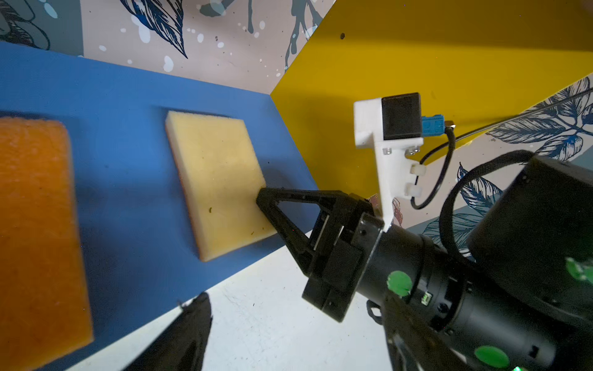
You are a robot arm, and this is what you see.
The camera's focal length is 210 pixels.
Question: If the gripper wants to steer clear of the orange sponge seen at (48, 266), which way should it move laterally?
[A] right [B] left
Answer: [A] right

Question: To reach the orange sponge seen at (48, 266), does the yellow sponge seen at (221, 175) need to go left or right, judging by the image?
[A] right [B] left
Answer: [B] left

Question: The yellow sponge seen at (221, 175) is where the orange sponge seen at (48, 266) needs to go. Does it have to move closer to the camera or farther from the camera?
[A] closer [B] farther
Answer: [B] farther

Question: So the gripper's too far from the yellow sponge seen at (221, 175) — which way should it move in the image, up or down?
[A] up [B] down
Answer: [A] up

